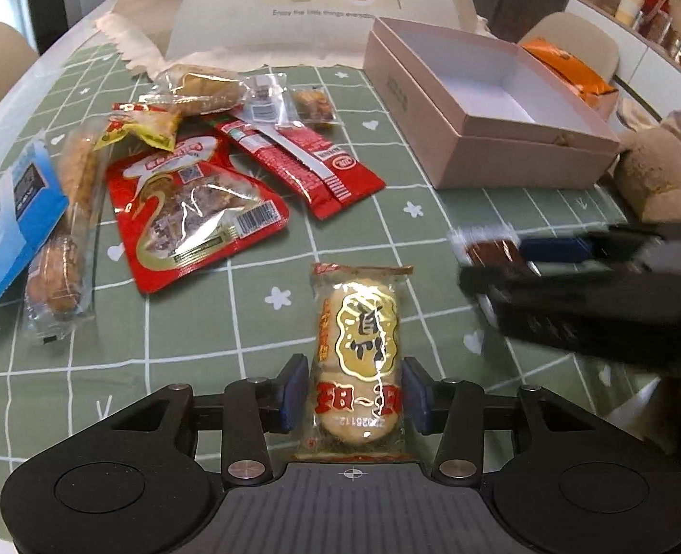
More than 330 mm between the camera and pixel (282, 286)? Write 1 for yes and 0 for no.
0
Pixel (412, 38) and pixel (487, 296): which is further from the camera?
Pixel (412, 38)
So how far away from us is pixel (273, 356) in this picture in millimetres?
172 mm
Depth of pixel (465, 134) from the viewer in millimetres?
215 mm
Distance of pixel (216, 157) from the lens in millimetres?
229 mm
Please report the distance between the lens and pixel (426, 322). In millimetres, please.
193 mm
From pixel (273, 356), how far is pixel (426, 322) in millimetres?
84 mm
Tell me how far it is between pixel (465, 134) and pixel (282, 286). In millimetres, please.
153 mm
